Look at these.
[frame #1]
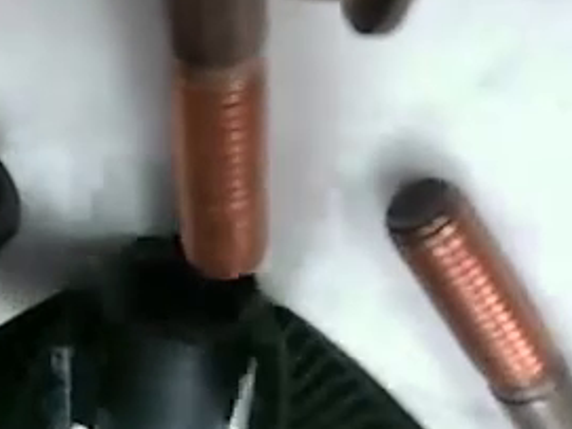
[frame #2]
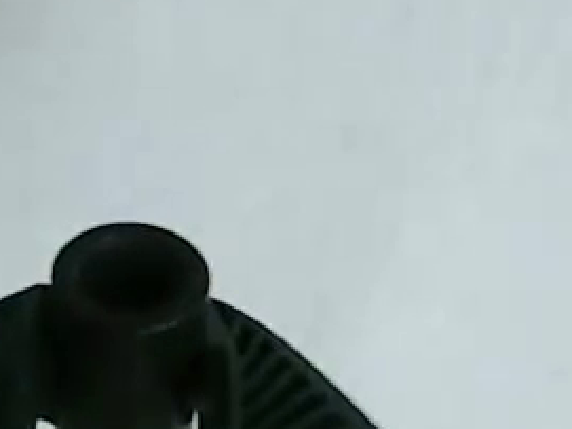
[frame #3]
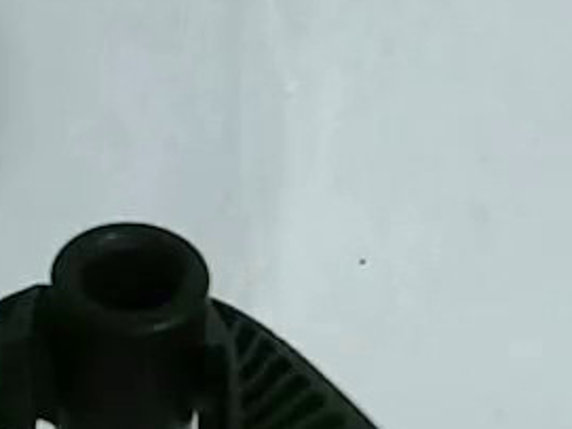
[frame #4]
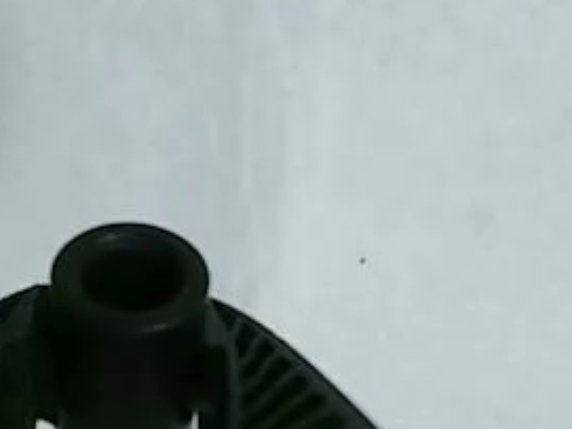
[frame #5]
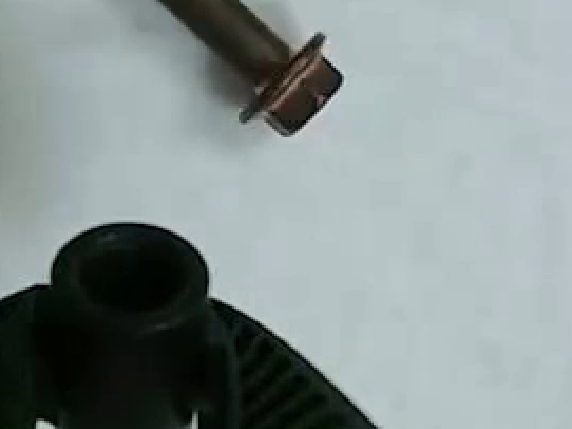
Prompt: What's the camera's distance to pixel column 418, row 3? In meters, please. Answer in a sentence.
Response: Pixel column 418, row 3 is at a depth of 0.177 m.

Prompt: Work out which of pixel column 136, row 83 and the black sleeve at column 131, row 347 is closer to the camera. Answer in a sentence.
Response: Of pixel column 136, row 83 and the black sleeve at column 131, row 347, nearest the camera position is the black sleeve at column 131, row 347.

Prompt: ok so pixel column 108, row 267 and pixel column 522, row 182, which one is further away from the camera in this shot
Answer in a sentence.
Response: Depth comparison of pixel column 108, row 267 and pixel column 522, row 182: the farther is pixel column 522, row 182.

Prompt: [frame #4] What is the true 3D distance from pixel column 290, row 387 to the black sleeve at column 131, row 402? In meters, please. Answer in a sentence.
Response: Measured point to point, pixel column 290, row 387 and the black sleeve at column 131, row 402 are 0.022 m apart.

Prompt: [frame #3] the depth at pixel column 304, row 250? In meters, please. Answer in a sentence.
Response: Pixel column 304, row 250 is at a depth of 0.195 m.

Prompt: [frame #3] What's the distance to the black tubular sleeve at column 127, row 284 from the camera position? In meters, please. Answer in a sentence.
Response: From where the picture was taken, the black tubular sleeve at column 127, row 284 is about 0.133 m away.

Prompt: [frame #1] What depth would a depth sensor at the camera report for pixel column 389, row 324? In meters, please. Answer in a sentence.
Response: Pixel column 389, row 324 is at a depth of 0.132 m.

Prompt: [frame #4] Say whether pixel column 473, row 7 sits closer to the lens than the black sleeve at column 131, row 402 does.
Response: No

